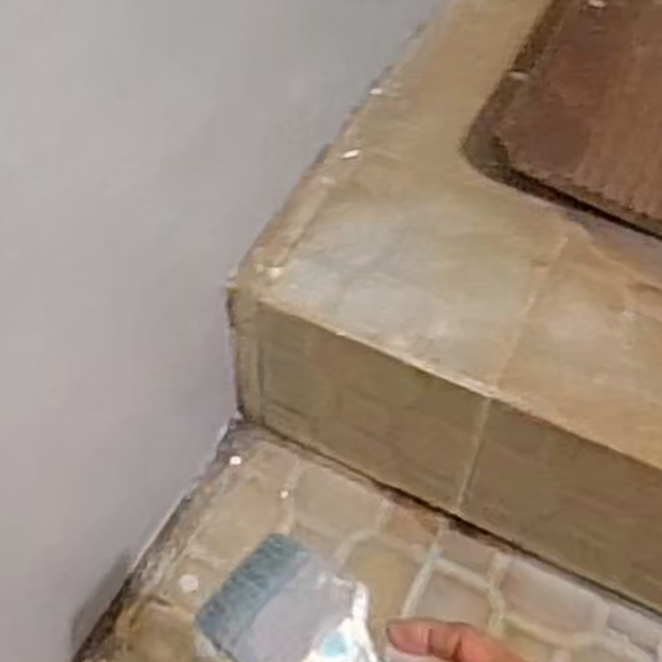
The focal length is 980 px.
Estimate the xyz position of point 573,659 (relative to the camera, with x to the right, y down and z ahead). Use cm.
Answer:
(20.1, 27.4, 84.7)

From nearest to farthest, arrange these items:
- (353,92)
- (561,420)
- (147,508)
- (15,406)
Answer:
(15,406) < (561,420) < (147,508) < (353,92)

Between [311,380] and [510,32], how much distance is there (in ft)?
1.510

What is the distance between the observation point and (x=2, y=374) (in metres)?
0.585

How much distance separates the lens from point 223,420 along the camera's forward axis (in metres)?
0.925

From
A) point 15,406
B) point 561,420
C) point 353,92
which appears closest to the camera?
point 15,406

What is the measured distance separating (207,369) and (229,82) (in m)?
0.260

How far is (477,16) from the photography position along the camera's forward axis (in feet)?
3.458

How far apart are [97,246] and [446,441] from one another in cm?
34.7

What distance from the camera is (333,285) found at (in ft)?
2.658

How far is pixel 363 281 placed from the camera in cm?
81.7

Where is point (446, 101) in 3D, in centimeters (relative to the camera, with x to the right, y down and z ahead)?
(11.4, -22.7, 97.3)

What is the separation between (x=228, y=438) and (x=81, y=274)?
348mm

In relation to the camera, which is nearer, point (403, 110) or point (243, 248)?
point (243, 248)

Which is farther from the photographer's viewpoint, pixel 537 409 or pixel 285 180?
pixel 285 180

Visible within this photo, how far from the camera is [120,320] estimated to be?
69.1cm

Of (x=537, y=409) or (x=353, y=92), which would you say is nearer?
(x=537, y=409)

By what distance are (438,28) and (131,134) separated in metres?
0.516

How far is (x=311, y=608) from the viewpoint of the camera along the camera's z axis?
0.539 meters

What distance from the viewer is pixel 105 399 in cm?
71.0

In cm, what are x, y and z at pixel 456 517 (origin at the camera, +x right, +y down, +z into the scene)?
(11.1, 16.5, 88.7)

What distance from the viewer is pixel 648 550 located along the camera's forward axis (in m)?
0.804

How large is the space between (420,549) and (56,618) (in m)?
0.325
